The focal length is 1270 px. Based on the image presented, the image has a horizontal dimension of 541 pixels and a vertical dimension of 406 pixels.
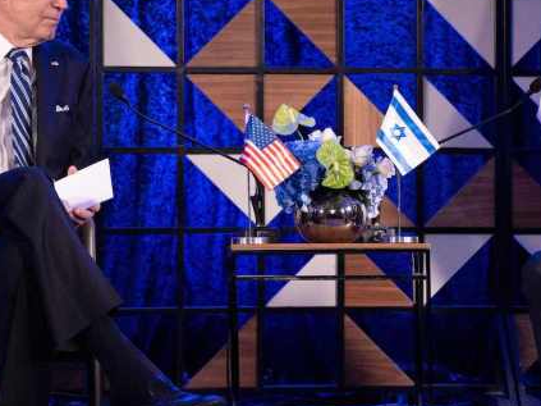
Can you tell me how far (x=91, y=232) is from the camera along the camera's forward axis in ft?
12.0

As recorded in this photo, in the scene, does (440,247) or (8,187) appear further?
(440,247)

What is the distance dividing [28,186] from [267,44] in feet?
7.52

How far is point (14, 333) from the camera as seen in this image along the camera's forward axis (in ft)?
10.0

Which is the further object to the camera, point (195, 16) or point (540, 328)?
point (195, 16)

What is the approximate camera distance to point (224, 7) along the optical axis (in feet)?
17.1

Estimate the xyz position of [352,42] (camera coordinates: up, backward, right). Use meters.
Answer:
(0.66, -5.24, 0.34)

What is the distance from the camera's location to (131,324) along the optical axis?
5.20 meters

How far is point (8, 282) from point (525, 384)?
2471 millimetres

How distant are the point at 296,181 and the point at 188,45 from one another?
167 centimetres

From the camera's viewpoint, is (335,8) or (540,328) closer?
(540,328)

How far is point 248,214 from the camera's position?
4.85m

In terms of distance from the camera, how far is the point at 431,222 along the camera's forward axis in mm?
5239

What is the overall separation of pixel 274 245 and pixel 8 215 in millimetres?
763

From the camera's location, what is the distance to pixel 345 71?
523 centimetres

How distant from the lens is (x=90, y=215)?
11.7 ft

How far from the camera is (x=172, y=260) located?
5207 mm

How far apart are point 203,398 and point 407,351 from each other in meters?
2.32

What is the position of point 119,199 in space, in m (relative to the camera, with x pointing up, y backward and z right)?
(0.02, -5.21, -0.61)

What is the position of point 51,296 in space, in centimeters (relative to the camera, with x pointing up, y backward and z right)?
(-22, -302, -51)

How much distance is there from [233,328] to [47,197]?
2.54 feet
